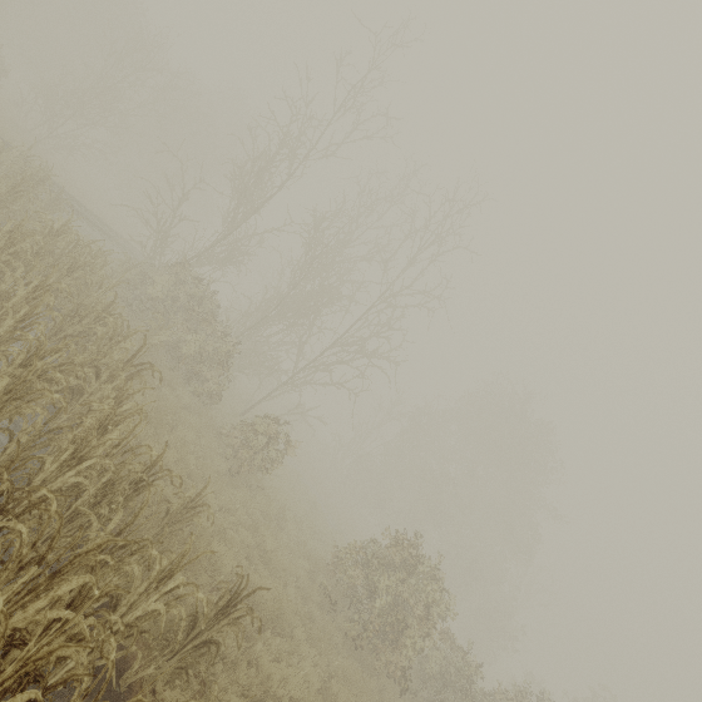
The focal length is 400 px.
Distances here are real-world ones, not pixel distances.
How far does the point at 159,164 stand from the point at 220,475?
3326 cm

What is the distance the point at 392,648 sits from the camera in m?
11.3

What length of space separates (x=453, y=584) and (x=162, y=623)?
1300 inches

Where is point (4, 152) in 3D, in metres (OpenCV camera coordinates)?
(-9.92, -5.68, 10.92)

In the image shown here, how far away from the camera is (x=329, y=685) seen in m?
8.22

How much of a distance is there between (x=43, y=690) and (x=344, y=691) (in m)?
7.10

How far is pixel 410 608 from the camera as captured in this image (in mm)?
12315

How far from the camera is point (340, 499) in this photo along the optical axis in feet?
107

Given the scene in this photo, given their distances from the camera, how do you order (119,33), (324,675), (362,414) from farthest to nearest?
(362,414) → (119,33) → (324,675)

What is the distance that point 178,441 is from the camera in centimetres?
964

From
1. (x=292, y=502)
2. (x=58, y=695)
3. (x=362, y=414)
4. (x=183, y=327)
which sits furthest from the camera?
(x=362, y=414)

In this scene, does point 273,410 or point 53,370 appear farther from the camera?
point 273,410

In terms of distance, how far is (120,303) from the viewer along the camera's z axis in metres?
15.1

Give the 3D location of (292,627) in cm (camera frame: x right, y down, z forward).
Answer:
(-127, 592, 873)

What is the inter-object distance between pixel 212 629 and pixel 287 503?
11047 millimetres

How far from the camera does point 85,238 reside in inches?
617

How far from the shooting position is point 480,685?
28.0 meters

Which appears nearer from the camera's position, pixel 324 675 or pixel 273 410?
pixel 324 675

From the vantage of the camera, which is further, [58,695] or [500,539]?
[500,539]
